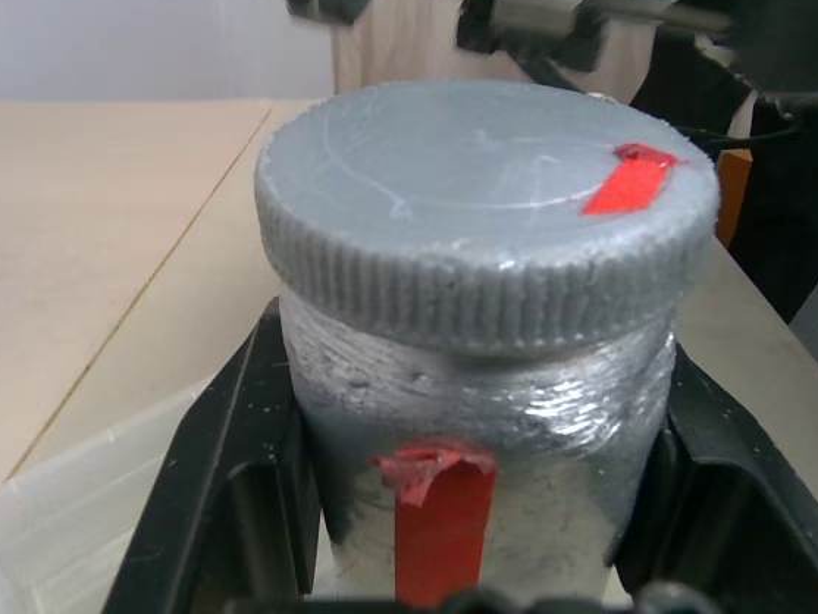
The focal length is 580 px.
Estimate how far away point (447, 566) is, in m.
0.064
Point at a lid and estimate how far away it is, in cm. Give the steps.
Pixel: (485, 225)
Edge pixels: (259, 218), (712, 218)
Span in pixels = 712 - 259 = 453 px
True span: about 4.3 cm
Depth = focal length * true span / span in pixels = 580 * 4.3 / 453 = 5.5 cm
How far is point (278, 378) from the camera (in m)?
0.069
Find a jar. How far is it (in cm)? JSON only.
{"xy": [485, 476], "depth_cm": 5.7}
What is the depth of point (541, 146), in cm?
6.2
